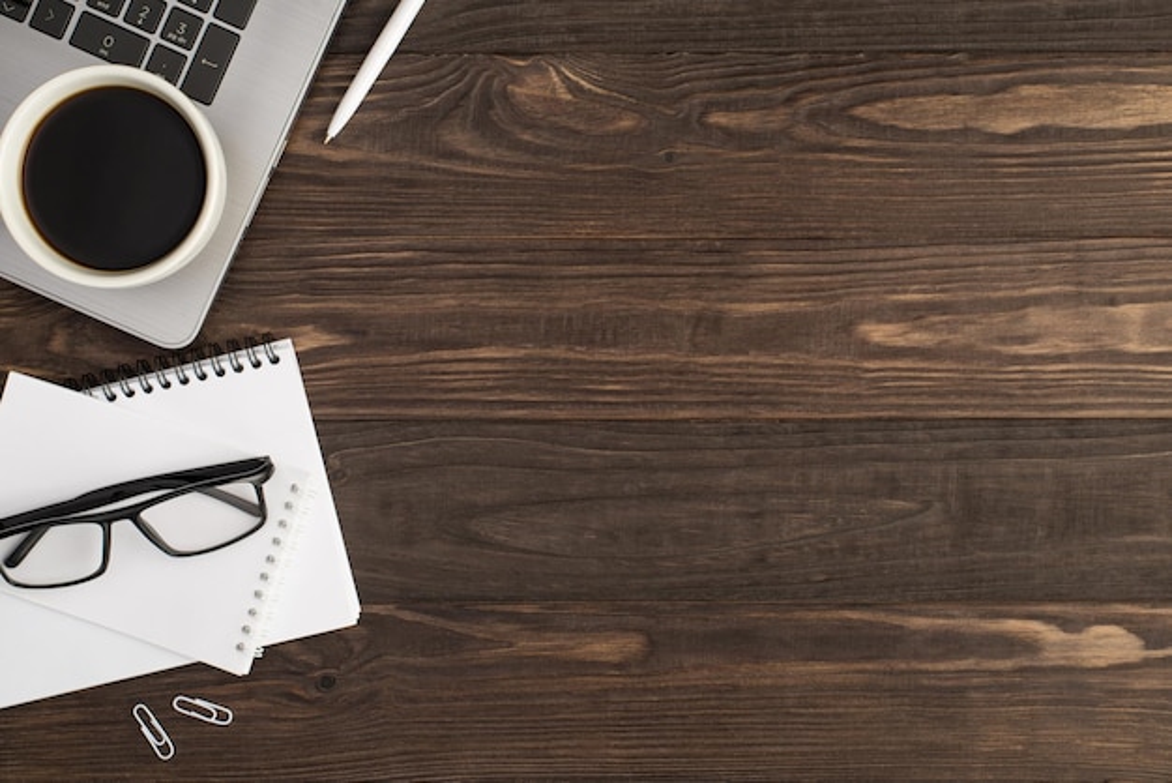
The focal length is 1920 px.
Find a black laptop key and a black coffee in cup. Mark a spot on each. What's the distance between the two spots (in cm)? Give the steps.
Black laptop key: at (210, 64), depth ≈ 82.8 cm
Black coffee in cup: at (113, 178), depth ≈ 82.6 cm
Gap across the image ≈ 6.5 cm
Depth gap = 82.8 - 82.6 = 0.2 cm
Total distance = sqrt(gap across the image^2 + depth gap^2) = sqrt(6.5^2 + 0.2^2) = 6.5 cm
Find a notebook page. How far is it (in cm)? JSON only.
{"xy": [285, 441], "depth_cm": 88.2}
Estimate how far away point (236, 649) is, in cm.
88.4
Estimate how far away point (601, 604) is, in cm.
89.4
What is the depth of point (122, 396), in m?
0.876
